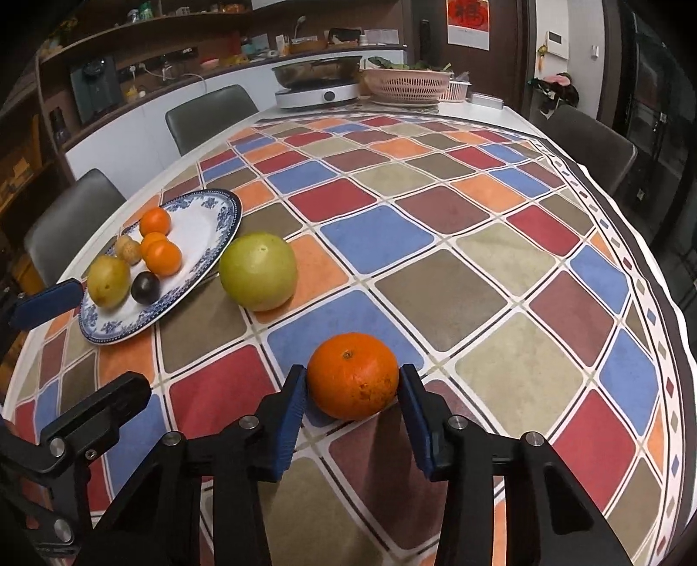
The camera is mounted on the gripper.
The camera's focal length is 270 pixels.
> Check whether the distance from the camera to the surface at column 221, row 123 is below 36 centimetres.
No.
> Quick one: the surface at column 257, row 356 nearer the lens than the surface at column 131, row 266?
Yes.
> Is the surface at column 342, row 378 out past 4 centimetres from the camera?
Yes.
